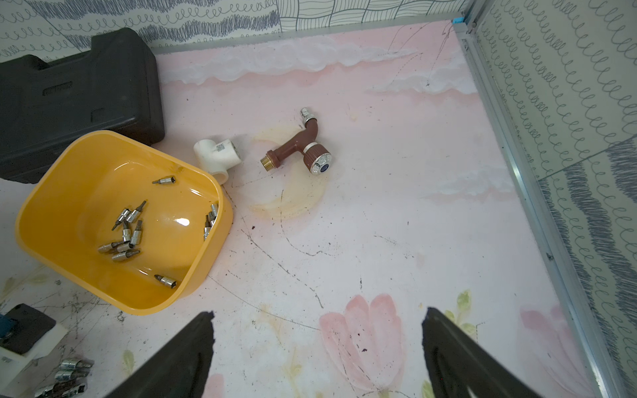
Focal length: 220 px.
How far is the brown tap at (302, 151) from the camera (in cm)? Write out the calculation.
True span ≈ 7.3 cm
Edges: (288, 140), (325, 170)
Span in the image = √((325 - 288)² + (170 - 140)²) = 48 px
Depth = focal length · true span / span in the image = 220 · 7.3 / 48 = 33.5 cm
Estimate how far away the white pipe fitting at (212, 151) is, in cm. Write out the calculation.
True span ≈ 6.0 cm
Edges: (199, 141), (231, 167)
Span in the image = √((231 - 199)² + (167 - 141)²) = 41 px
Depth = focal length · true span / span in the image = 220 · 6.0 / 41 = 32.2 cm
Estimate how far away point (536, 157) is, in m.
0.375
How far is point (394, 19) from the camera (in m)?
0.454
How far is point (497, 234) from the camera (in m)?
0.310
